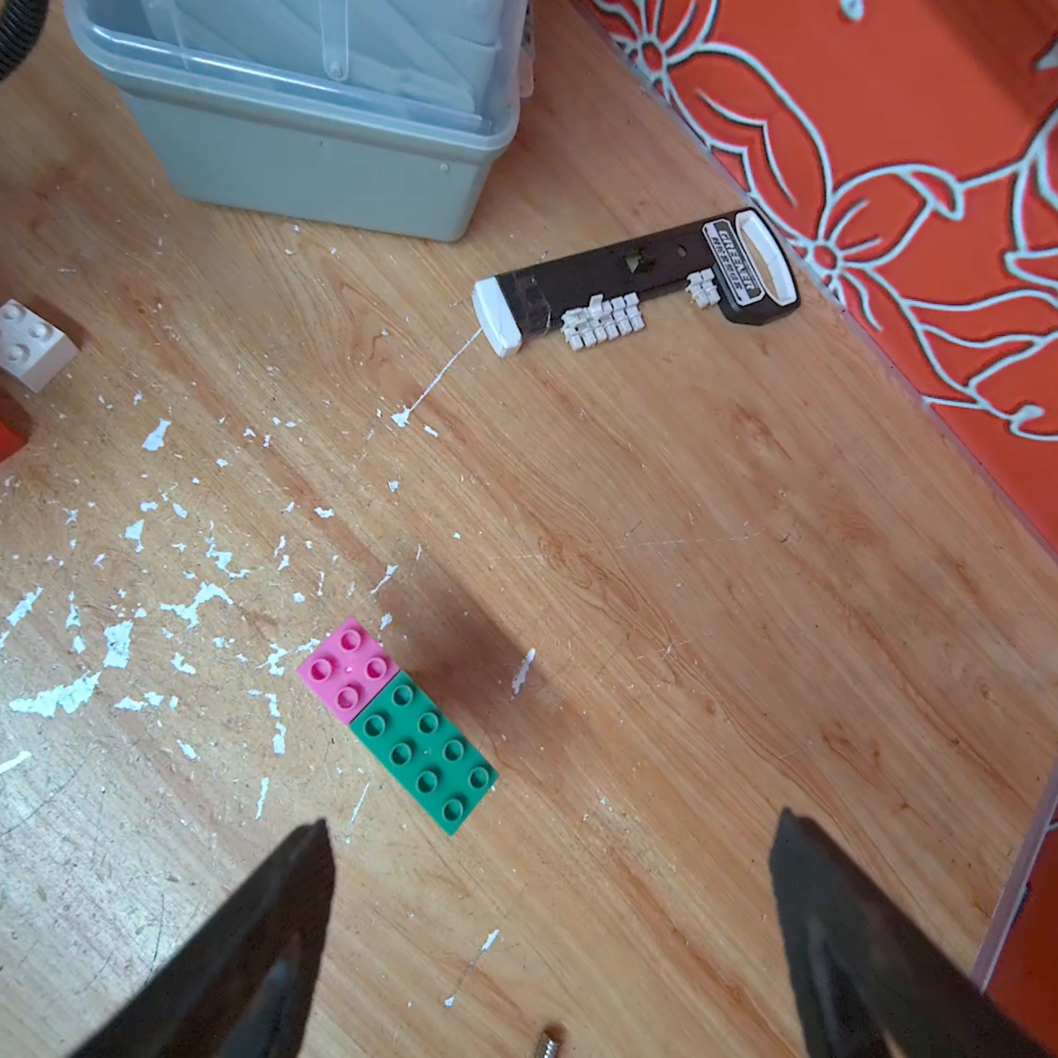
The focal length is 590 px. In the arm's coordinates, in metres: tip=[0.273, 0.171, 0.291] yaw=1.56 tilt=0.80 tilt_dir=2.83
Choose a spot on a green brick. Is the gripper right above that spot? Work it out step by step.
Green brick: pixel (427, 751)
Going straight down, the gripper lands at: (437, 758)
Gap right in the picture ≈ -0.005 m
Gap up in the picture ≈ 0.003 m
Picture right, in the arm's axes = (cos(yaw), sin(yaw)) = (cos(1.56), sin(1.56)) = (0.011, 1.000)
Picture up, in the arm's axes = (-sin(yaw), cos(yaw)) = (-1.000, 0.011)
Move = gap right × picture right + gap up × picture up = -0.005 × (0.011, 1.000) + 0.003 × (-1.000, 0.011) = (-0.003, -0.005) m
New position = tip + move = (0.273, 0.171) + (-0.003, -0.005) = (0.270, 0.166) m
Distance to move = √((-0.003)² + (-0.005)²) = 0.006 m
Lined up (within 0.02 m)? 0.006 < 0.02, so yes
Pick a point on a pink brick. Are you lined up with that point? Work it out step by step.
Pink brick: pixel (349, 664)
Going straight down, the gripper lands at: (437, 758)
Gap right in the picture ≈ -0.041 m
Gap up in the picture ≈ 0.037 m
Picture right, in the arm's axes = (cos(yaw), sin(yaw)) = (cos(1.56), sin(1.56)) = (0.011, 1.000)
Picture up, in the arm's axes = (-sin(yaw), cos(yaw)) = (-1.000, 0.011)
Move = gap right × picture right + gap up × picture up = -0.041 × (0.011, 1.000) + 0.037 × (-1.000, 0.011) = (-0.037, -0.041) m
New position = tip + move = (0.273, 0.171) + (-0.037, -0.041) = (0.236, 0.130) m
Distance to move = √((-0.037)² + (-0.041)²) = 0.055 m
Lined up (within 0.02 m)? 0.055 ≥ 0.02, so no
